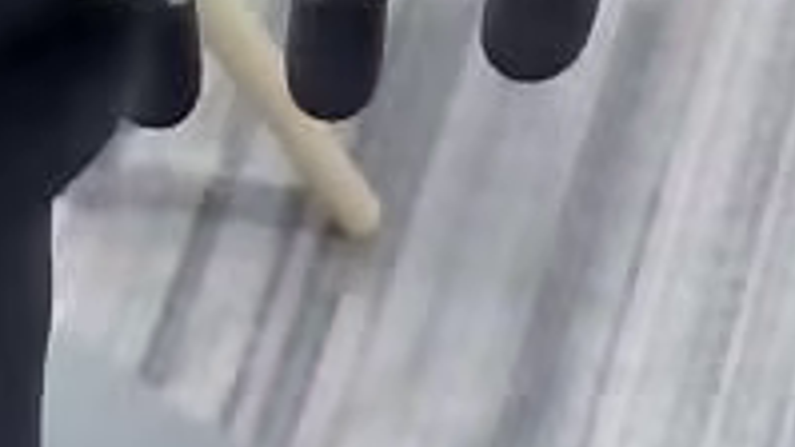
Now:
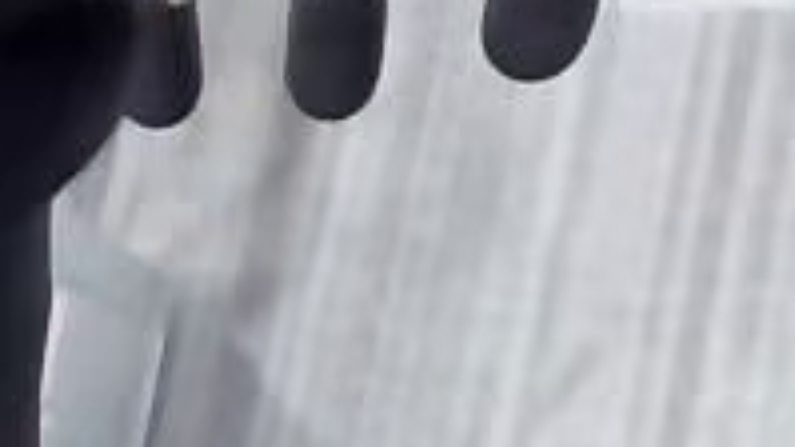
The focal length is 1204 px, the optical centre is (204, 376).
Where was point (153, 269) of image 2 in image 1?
out of view
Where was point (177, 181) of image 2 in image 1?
[351, 378]
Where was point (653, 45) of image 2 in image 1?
out of view
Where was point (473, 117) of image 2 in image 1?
[730, 355]
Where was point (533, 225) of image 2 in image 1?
out of view
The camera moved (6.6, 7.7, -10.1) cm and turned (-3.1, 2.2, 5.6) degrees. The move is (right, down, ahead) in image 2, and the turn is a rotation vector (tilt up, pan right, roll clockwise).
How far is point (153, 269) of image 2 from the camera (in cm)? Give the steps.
In image 1: out of view, so can't triangulate
Estimated depth: about 70.7 cm
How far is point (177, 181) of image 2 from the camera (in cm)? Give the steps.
In image 1: (351, 378)
Lens distortion: small
Without the rotation = (351, 378) rotated by (3.1, -2.2, -5.6) degrees = (301, 301)
Disparity in x = 301 - 177 = 124 px
Pixels from centre = 301 - 204 = 97 px
Depth = (focal length * move right - pixels from centre * move ahead) / disparity = (1204 * 6.6 - 97 * (-10.1)) / 124 = (7946.4 - (-979.7)) / 124 = 8926.1 / 124 = 72.0 cm
